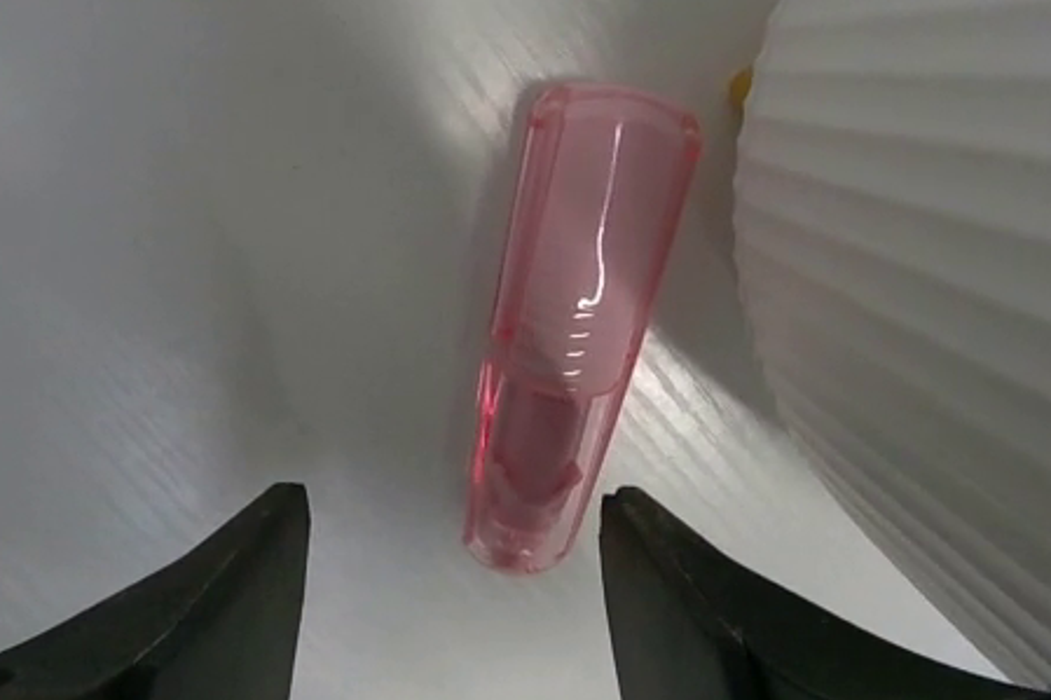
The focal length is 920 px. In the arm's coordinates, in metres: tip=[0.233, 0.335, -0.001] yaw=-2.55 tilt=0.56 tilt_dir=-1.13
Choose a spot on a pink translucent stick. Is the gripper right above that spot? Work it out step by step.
Pink translucent stick: at (569, 359)
Where the gripper would land: (443, 463)
Offset right in the picture ≈ 0.020 m
Offset up in the picture ≈ 0.021 m
Picture right, in the arm's axes = (cos(yaw), sin(yaw)) = (cos(-2.55), sin(-2.55)) = (-0.830, -0.558)
Picture up, in the arm's axes = (-sin(yaw), cos(yaw)) = (0.558, -0.830)
Move = offset right × picture right + offset up × picture up = 0.020 × (-0.830, -0.558) + 0.021 × (0.558, -0.830) = (-0.005, -0.029) m
Goal = tip + move = (0.233, 0.335) + (-0.005, -0.029) = (0.228, 0.306) m
Length of the move = √((-0.005)² + (-0.029)²) = 0.029 m
Lined up (within 0.02 m)? 0.029 ≥ 0.02, so no
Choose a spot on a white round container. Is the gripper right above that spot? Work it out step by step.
White round container: at (956, 268)
Where the gripper would land: (443, 463)
Offset right in the picture ≈ 0.042 m
Offset up in the picture ≈ 0.049 m
Picture right, in the arm's axes = (cos(yaw), sin(yaw)) = (cos(-2.55), sin(-2.55)) = (-0.830, -0.558)
Picture up, in the arm's axes = (-sin(yaw), cos(yaw)) = (0.558, -0.830)
Move = offset right × picture right + offset up × picture up = 0.042 × (-0.830, -0.558) + 0.049 × (0.558, -0.830) = (-0.008, -0.064) m
Goal = tip + move = (0.233, 0.335) + (-0.008, -0.064) = (0.225, 0.271) m
Length of the move = √((-0.008)² + (-0.064)²) = 0.064 m
Lined up (within 0.02 m)? 0.064 ≥ 0.02, so no
